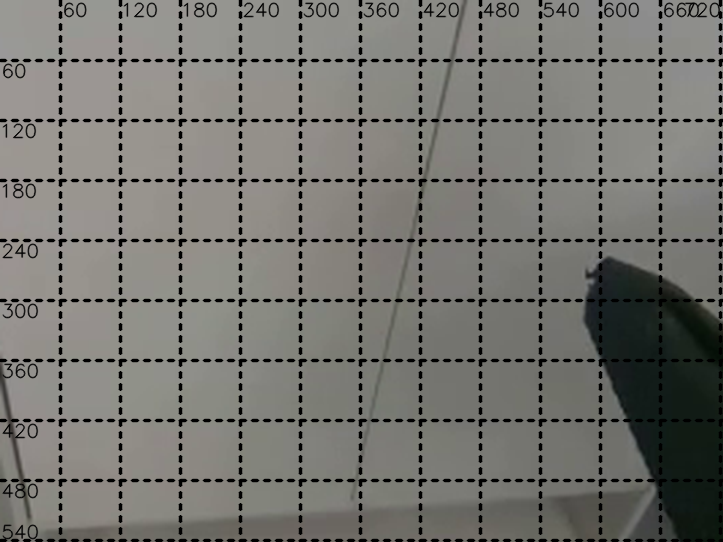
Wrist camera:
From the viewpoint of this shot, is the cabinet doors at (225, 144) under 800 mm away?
yes

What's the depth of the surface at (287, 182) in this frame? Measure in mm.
448 mm

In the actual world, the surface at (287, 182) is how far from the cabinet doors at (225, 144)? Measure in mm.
41 mm

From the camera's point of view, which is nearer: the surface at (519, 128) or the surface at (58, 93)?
the surface at (58, 93)

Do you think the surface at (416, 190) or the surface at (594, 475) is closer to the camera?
the surface at (416, 190)

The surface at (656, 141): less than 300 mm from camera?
no

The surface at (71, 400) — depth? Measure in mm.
497 mm

